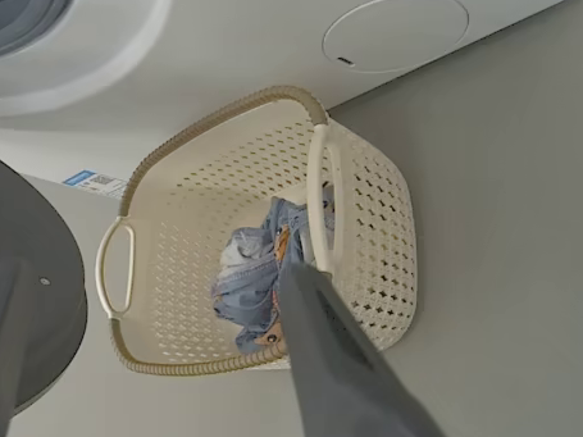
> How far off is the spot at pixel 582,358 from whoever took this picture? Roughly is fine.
45cm
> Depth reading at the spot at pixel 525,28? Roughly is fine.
53cm
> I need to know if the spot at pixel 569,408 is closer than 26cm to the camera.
nope
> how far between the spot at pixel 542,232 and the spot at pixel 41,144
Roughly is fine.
48cm
